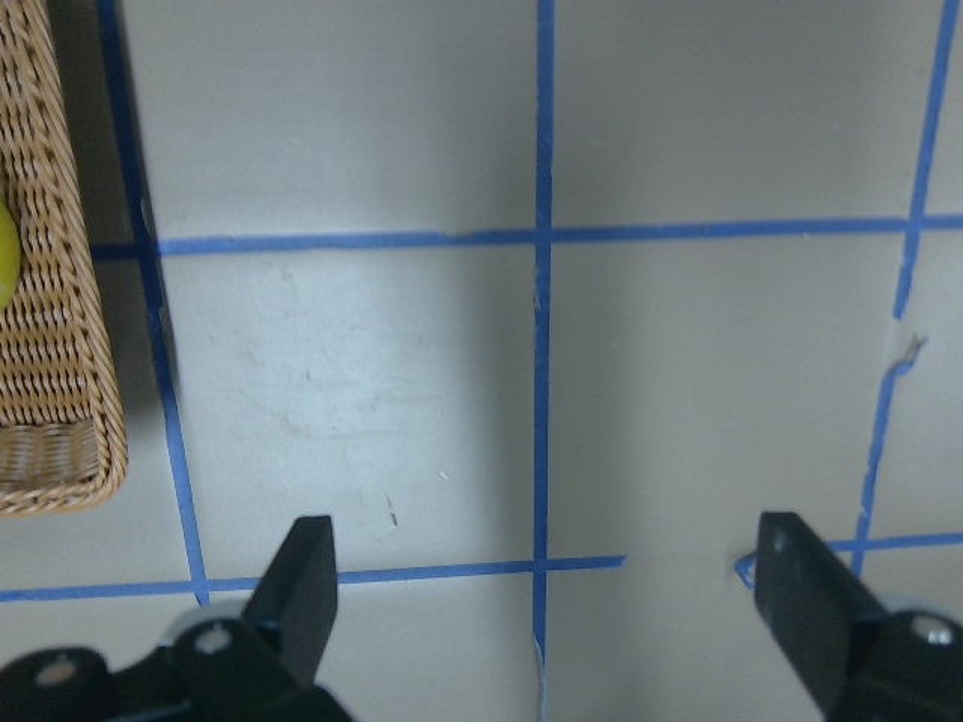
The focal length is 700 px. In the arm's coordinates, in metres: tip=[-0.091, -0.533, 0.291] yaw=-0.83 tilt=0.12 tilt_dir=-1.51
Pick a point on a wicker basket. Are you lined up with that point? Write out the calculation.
Wicker basket: pixel (59, 301)
Spot straight below the gripper: (479, 292)
Gap right in the picture ≈ -0.240 m
Gap up in the picture ≈ 0.006 m
Picture right, in the arm's axes = (cos(yaw), sin(yaw)) = (cos(-0.83), sin(-0.83)) = (0.675, -0.738)
Picture up, in the arm's axes = (-sin(yaw), cos(yaw)) = (0.738, 0.675)
Move = gap right · picture right + gap up · picture up = -0.240 · (0.675, -0.738) + 0.006 · (0.738, 0.675) = (-0.158, 0.181) m
New position = tip + move = (-0.091, -0.533) + (-0.158, 0.181) = (-0.249, -0.352) m
Length of the move = √((-0.158)² + 0.181²) = 0.240 m
Lined up (within 0.02 m)? 0.240 ≥ 0.02, so no
